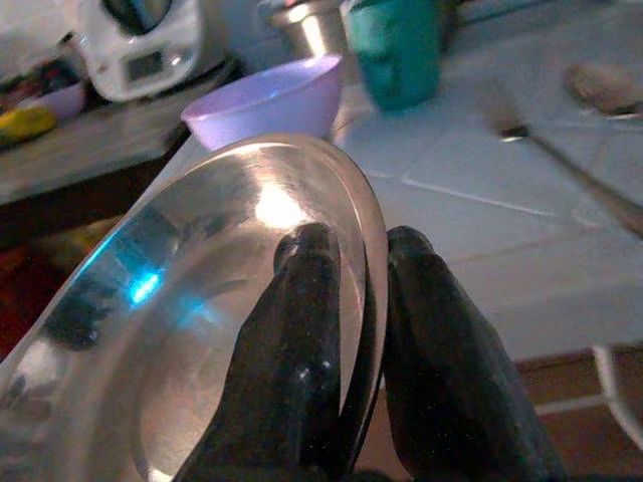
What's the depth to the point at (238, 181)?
Maybe 17.1 cm.
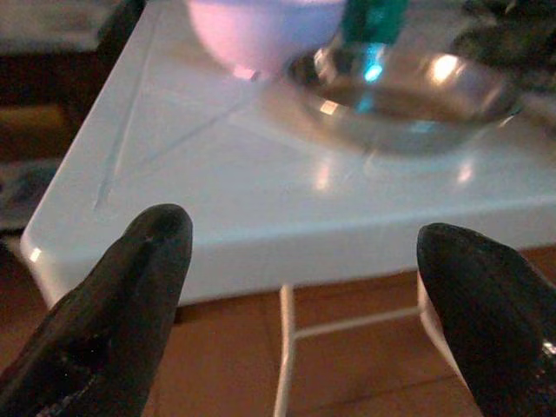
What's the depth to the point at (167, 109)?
Maybe 27.2 cm.
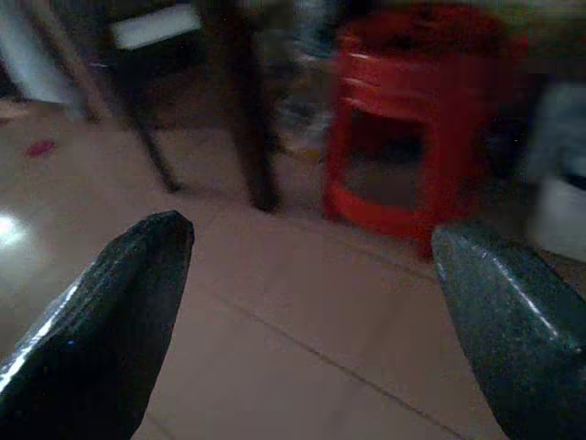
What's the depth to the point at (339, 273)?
Maybe 88.5 cm.
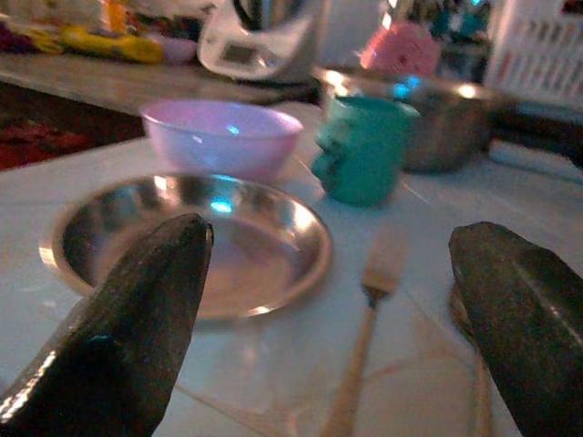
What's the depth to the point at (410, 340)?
Maybe 19.1 cm.
